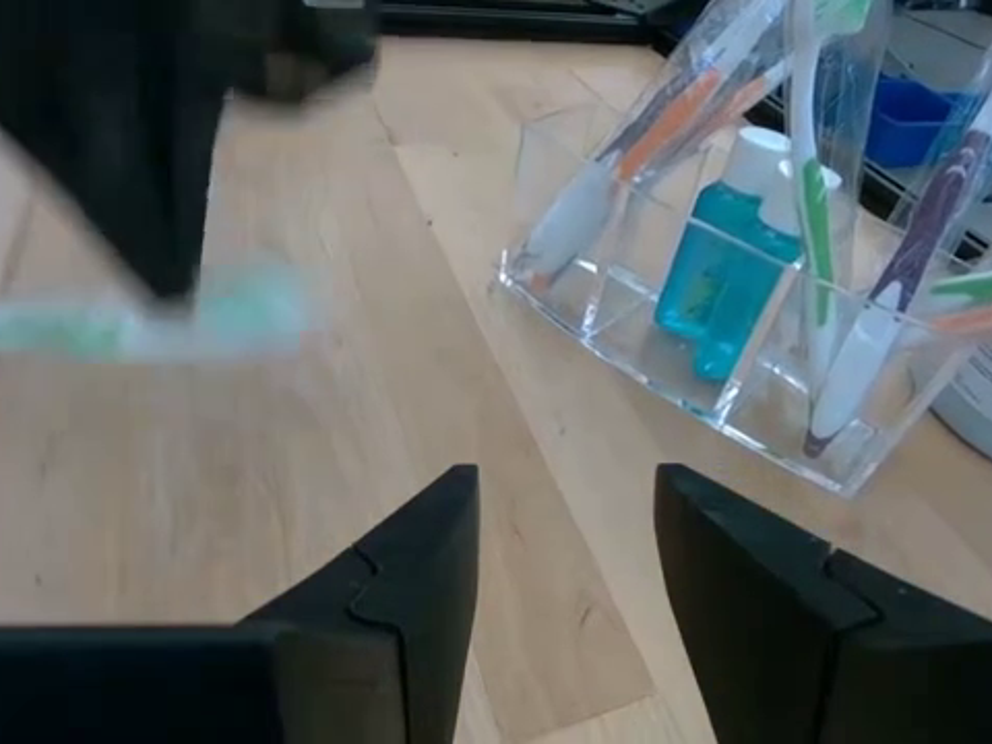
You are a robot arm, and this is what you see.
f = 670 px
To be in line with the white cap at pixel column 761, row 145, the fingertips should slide nine centimetres to the right.
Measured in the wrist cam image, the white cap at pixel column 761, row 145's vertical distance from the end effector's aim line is five centimetres up.
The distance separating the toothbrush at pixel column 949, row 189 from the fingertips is eighteen centimetres.
